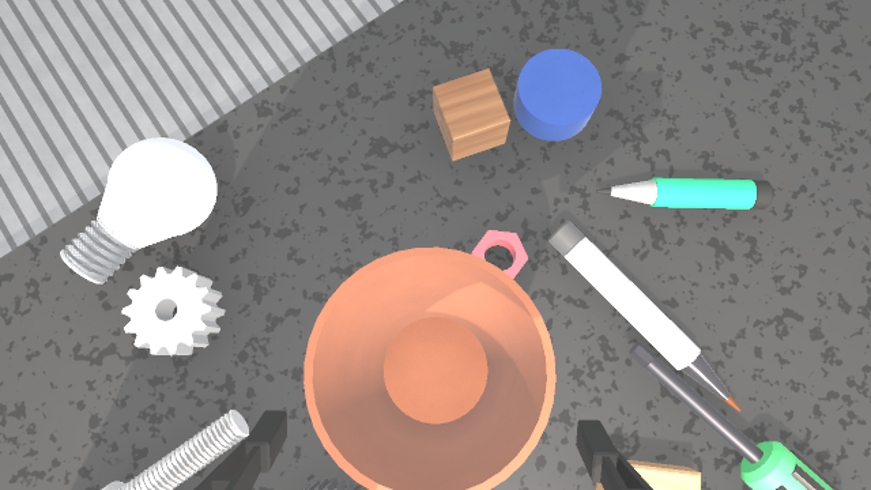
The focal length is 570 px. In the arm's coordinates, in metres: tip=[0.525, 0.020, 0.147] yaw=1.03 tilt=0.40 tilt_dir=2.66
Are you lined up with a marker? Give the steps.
Marker: at (637, 308)
Going straight down, the gripper lands at: (439, 398)
Gap right in the picture ≈ 0.099 m
Gap up in the picture ≈ 0.048 m
Picture right, in the arm's axes = (cos(yaw), sin(yaw)) = (cos(1.03), sin(1.03)) = (0.515, 0.857)
Picture up, in the arm's axes = (-sin(yaw), cos(yaw)) = (-0.857, 0.515)
Move = gap right × picture right + gap up × picture up = 0.099 × (0.515, 0.857) + 0.048 × (-0.857, 0.515) = (0.010, 0.110) m
Goal = tip + move = (0.525, 0.020) + (0.010, 0.110) = (0.535, 0.130) m
Distance to move = √(0.010² + 0.110²) = 0.110 m
Lined up (within 0.02 m)? 0.110 ≥ 0.02, so no
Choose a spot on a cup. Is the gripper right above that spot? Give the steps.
Cup: at (429, 373)
Going straight down, the gripper lands at: (439, 398)
Gap right in the picture ≈ -0.006 m
Gap up in the picture ≈ 0.013 m
Picture right, in the arm's axes = (cos(yaw), sin(yaw)) = (cos(1.03), sin(1.03)) = (0.515, 0.857)
Picture up, in the arm's axes = (-sin(yaw), cos(yaw)) = (-0.857, 0.515)
Move = gap right × picture right + gap up × picture up = -0.006 × (0.515, 0.857) + 0.013 × (-0.857, 0.515) = (-0.014, 0.002) m
Goal = tip + move = (0.525, 0.020) + (-0.014, 0.002) = (0.511, 0.022) m
Distance to move = √((-0.014)² + 0.002²) = 0.014 m
Lined up (within 0.02 m)? 0.014 < 0.02, so yes
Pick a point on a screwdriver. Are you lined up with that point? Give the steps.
Screwdriver: at (757, 460)
Going straight down, the gripper lands at: (439, 398)
Gap right in the picture ≈ 0.152 m
Gap up in the picture ≈ -0.023 m
Picture right, in the arm's axes = (cos(yaw), sin(yaw)) = (cos(1.03), sin(1.03)) = (0.515, 0.857)
Picture up, in the arm's axes = (-sin(yaw), cos(yaw)) = (-0.857, 0.515)
Move = gap right × picture right + gap up × picture up = 0.152 × (0.515, 0.857) + (-0.023) × (-0.857, 0.515) = (0.098, 0.118) m
Goal = tip + move = (0.525, 0.020) + (0.098, 0.118) = (0.623, 0.138) m
Distance to move = √(0.098² + 0.118²) = 0.153 m
Lined up (within 0.02 m)? 0.153 ≥ 0.02, so no
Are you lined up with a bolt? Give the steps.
Bolt: at (189, 455)
Going straight down, the gripper lands at: (439, 398)
Gap right in the picture ≈ -0.120 m
Gap up in the picture ≈ -0.030 m
Picture right, in the arm's axes = (cos(yaw), sin(yaw)) = (cos(1.03), sin(1.03)) = (0.515, 0.857)
Picture up, in the arm's axes = (-sin(yaw), cos(yaw)) = (-0.857, 0.515)
Move = gap right × picture right + gap up × picture up = -0.120 × (0.515, 0.857) + (-0.030) × (-0.857, 0.515) = (-0.036, -0.118) m
Goal = tip + move = (0.525, 0.020) + (-0.036, -0.118) = (0.489, -0.098) m
Distance to move = √((-0.036)² + (-0.118)²) = 0.123 m
Lined up (within 0.02 m)? 0.123 ≥ 0.02, so no
